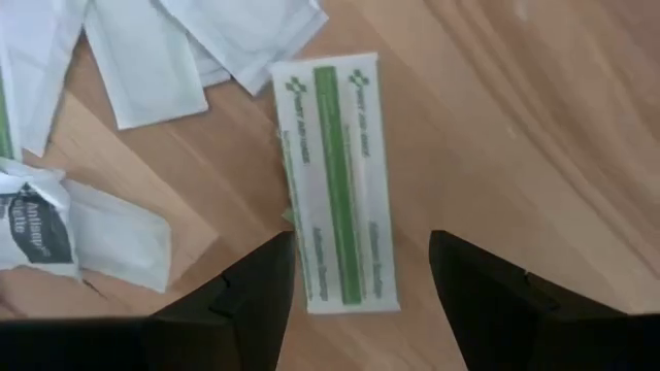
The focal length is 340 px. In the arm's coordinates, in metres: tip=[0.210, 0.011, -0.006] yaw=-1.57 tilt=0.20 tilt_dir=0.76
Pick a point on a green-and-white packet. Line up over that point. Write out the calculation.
Green-and-white packet: at (326, 88)
Where the gripper would land: (369, 230)
Gap right in the picture ≈ -0.016 m
Gap up in the picture ≈ 0.050 m
Picture right, in the arm's axes = (cos(yaw), sin(yaw)) = (cos(-1.57), sin(-1.57)) = (0.001, -1.000)
Picture up, in the arm's axes = (-sin(yaw), cos(yaw)) = (1.000, 0.001)
Move = gap right · picture right + gap up · picture up = -0.016 · (0.001, -1.000) + 0.050 · (1.000, 0.001) = (0.050, 0.016) m
Target = tip + move = (0.210, 0.011) + (0.050, 0.016) = (0.260, 0.027) m
Length of the move = √(0.050² + 0.016²) = 0.052 m
Lined up before moving (within 0.02 m)? 0.052 ≥ 0.02, so no
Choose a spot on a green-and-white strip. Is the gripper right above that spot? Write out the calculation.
Green-and-white strip: at (340, 186)
Where the gripper would land: (369, 230)
Gap right in the picture ≈ -0.011 m
Gap up in the picture ≈ 0.016 m
Picture right, in the arm's axes = (cos(yaw), sin(yaw)) = (cos(-1.57), sin(-1.57)) = (0.001, -1.000)
Picture up, in the arm's axes = (-sin(yaw), cos(yaw)) = (1.000, 0.001)
Move = gap right · picture right + gap up · picture up = -0.011 · (0.001, -1.000) + 0.016 · (1.000, 0.001) = (0.016, 0.011) m
Target = tip + move = (0.210, 0.011) + (0.016, 0.011) = (0.226, 0.022) m
Length of the move = √(0.016² + 0.011²) = 0.019 m
Lined up (within 0.02 m)? 0.019 < 0.02, so yes
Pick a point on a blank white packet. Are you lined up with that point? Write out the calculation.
Blank white packet: at (253, 32)
Where the gripper would land: (369, 230)
Gap right in the picture ≈ -0.040 m
Gap up in the picture ≈ 0.067 m
Picture right, in the arm's axes = (cos(yaw), sin(yaw)) = (cos(-1.57), sin(-1.57)) = (0.001, -1.000)
Picture up, in the arm's axes = (-sin(yaw), cos(yaw)) = (1.000, 0.001)
Move = gap right · picture right + gap up · picture up = -0.040 · (0.001, -1.000) + 0.067 · (1.000, 0.001) = (0.067, 0.040) m
Target = tip + move = (0.210, 0.011) + (0.067, 0.040) = (0.277, 0.051) m
Length of the move = √(0.067² + 0.040²) = 0.078 m
Lined up (within 0.02 m)? 0.078 ≥ 0.02, so no
